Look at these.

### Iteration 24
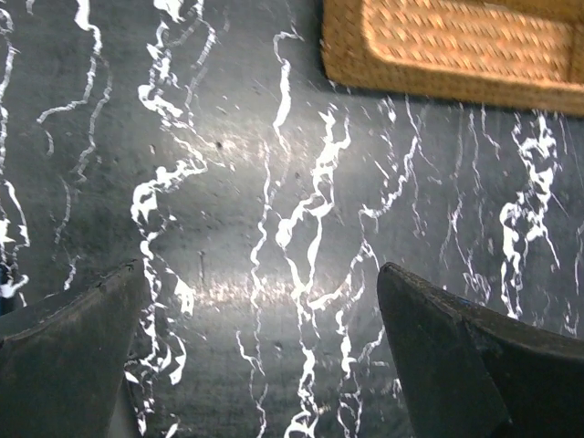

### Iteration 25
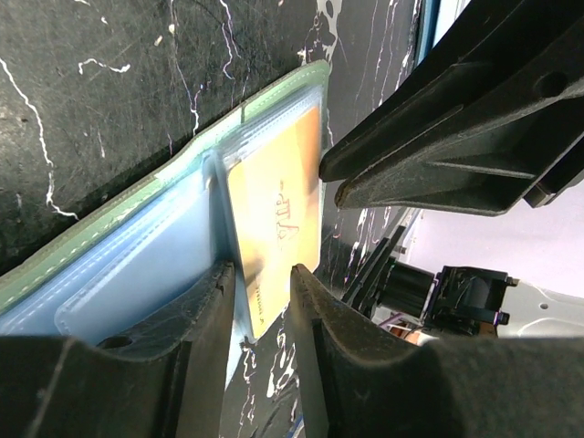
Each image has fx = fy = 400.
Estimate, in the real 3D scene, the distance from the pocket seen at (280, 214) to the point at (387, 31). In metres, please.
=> It's about 0.17 m.
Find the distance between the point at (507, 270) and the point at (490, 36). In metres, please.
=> Just about 0.69 m.
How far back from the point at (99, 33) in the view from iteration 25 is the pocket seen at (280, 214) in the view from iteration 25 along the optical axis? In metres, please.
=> 0.07 m farther.
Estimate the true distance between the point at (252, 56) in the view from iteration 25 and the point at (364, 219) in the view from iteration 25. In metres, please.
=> Looks like 0.24 m.
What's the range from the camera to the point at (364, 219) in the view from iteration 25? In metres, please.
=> About 0.35 m.
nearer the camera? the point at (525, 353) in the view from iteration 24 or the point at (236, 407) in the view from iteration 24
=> The point at (525, 353) in the view from iteration 24, I think.
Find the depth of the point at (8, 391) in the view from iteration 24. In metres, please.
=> Roughly 0.07 m.
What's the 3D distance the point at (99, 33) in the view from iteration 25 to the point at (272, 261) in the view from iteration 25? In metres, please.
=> Approximately 0.10 m.
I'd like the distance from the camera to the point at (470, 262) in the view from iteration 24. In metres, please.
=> That's 0.36 m.
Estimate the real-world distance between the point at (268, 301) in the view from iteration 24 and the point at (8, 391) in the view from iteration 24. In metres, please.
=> Close to 0.24 m.
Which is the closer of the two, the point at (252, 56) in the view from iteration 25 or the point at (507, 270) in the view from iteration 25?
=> The point at (252, 56) in the view from iteration 25, it seems.
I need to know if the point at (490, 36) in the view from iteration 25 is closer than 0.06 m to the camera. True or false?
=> false
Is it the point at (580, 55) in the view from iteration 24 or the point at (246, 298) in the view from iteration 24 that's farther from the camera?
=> It's the point at (580, 55) in the view from iteration 24.
